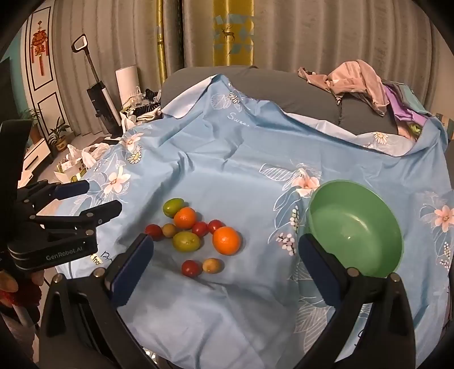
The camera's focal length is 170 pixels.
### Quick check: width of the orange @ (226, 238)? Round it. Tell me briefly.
Probably around 4 centimeters.

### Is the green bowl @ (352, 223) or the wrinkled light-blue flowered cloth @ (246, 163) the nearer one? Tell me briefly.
The green bowl is nearer.

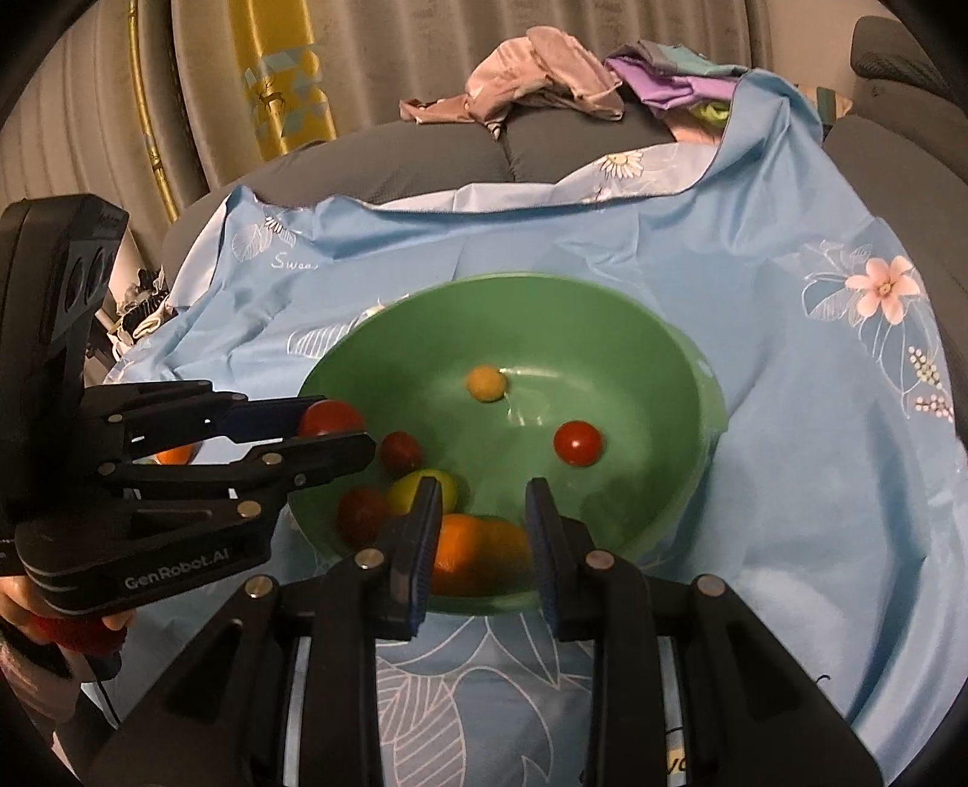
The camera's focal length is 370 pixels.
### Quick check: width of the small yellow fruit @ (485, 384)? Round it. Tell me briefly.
Probably around 3 centimeters.

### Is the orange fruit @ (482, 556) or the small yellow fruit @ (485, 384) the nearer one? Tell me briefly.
The orange fruit is nearer.

